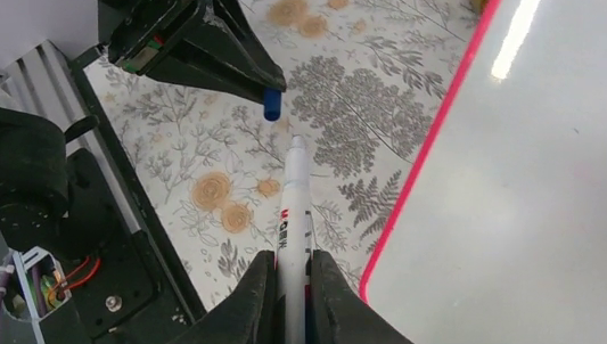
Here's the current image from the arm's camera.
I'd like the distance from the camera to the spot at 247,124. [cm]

48 cm

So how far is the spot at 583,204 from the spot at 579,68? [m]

0.06 m

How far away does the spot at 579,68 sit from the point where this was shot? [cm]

23 cm

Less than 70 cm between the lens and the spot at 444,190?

Yes

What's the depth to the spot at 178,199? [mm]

460 mm

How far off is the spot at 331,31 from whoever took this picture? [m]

0.51 m

